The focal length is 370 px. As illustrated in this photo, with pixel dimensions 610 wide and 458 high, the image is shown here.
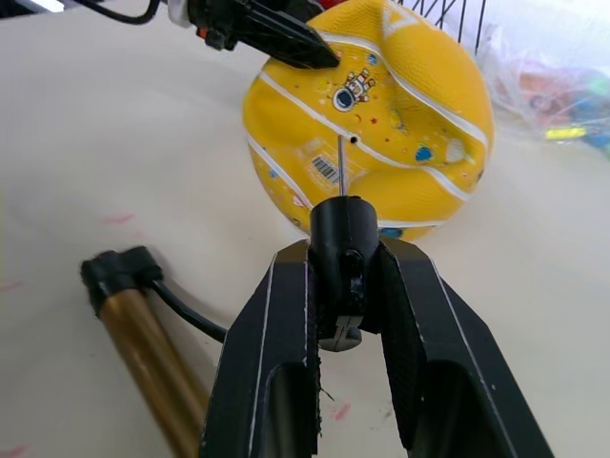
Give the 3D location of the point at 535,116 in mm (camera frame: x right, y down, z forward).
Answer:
(287, -135, 459)

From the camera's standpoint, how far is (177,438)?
0.621 ft

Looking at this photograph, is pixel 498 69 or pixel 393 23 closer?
pixel 393 23

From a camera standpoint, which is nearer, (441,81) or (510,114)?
(441,81)

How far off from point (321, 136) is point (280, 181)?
0.048m

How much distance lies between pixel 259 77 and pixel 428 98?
0.124 metres

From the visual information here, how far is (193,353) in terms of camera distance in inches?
9.08

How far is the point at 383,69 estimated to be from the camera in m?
0.250

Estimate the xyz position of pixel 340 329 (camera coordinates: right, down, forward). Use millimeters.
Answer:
(9, 25, 90)

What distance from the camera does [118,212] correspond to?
0.304 meters

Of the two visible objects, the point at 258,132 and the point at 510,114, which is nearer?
the point at 258,132

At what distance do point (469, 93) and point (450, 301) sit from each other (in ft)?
0.623

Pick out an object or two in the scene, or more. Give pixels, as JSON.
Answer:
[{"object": "needle", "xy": [342, 167]}]

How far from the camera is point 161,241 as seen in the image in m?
0.287

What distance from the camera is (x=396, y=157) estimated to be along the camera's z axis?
25.8 cm

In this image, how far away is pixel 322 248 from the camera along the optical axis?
89 millimetres

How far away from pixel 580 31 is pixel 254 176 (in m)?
0.618

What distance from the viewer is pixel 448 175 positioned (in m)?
0.224
